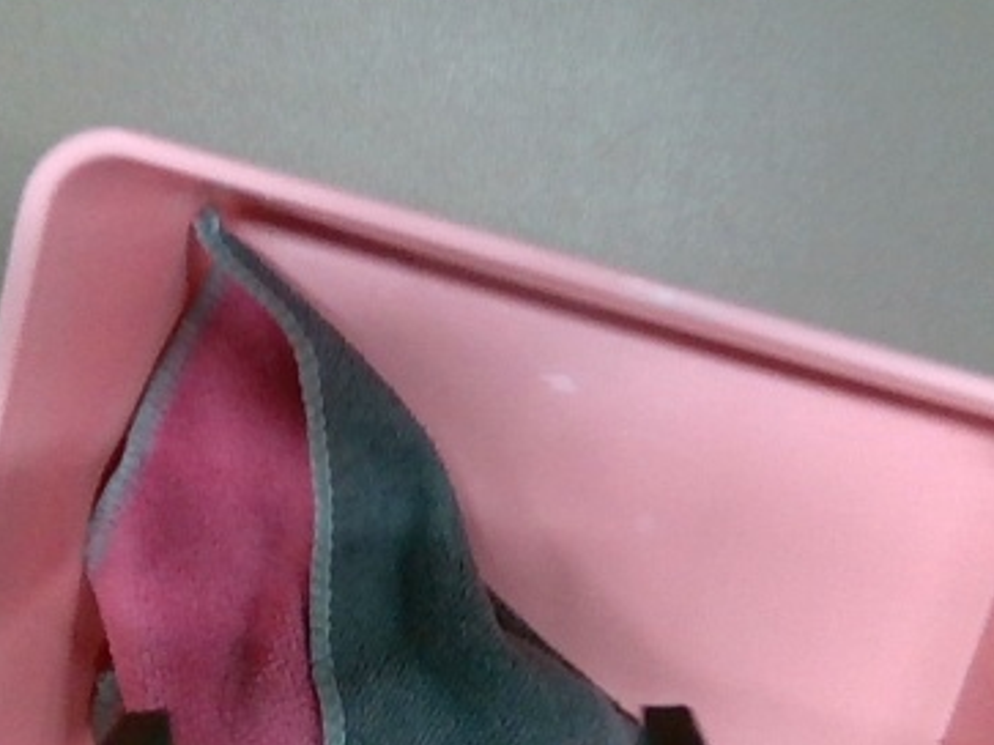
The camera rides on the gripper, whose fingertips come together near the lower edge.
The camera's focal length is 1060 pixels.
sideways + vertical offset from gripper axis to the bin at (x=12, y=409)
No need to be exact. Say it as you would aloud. left: six centimetres, then up: five centimetres
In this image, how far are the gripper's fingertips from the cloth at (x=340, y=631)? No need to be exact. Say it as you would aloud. seven centimetres
